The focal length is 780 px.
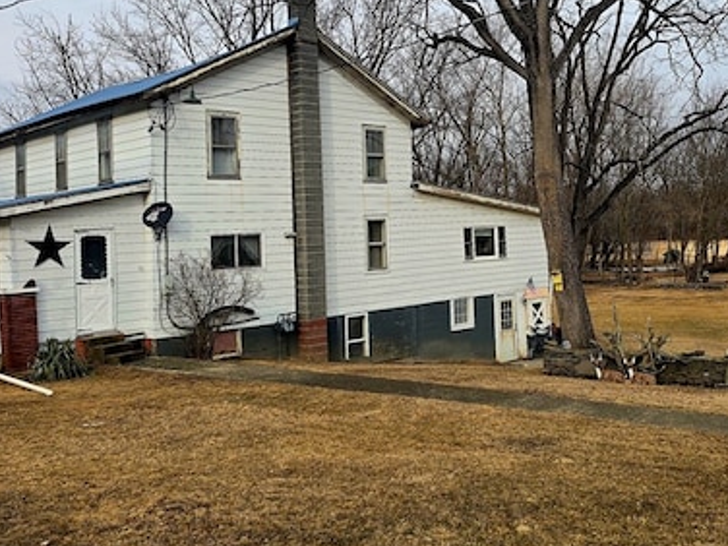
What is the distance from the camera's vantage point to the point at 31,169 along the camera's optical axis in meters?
19.1

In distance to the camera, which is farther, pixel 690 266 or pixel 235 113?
pixel 690 266

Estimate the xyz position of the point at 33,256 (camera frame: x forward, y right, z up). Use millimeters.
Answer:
(13612, -5385, 310)

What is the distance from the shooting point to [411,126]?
19471mm

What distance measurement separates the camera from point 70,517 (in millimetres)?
5624

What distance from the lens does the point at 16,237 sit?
1341cm

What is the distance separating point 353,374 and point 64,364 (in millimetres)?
4494

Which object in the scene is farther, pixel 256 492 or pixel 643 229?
pixel 643 229

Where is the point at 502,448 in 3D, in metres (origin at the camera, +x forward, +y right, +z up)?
(6.84, 1.22, -1.53)

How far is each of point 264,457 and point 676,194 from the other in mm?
45575

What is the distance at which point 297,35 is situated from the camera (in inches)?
660

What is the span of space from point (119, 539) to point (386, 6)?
30738 millimetres

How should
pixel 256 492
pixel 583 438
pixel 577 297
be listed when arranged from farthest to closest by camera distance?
pixel 577 297, pixel 583 438, pixel 256 492

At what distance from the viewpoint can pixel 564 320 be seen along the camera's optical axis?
1617cm

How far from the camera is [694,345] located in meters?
21.9

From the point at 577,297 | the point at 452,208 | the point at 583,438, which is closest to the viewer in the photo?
the point at 583,438

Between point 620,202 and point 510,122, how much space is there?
9.99 m

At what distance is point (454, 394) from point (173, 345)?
23.2 feet

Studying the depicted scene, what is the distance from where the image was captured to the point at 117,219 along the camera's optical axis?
14.8 metres

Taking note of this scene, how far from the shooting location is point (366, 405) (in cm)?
912

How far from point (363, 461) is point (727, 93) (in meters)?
8.41

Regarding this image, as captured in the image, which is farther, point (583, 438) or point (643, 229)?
point (643, 229)

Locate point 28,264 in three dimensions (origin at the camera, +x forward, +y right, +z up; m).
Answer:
(13.58, -5.46, 0.18)
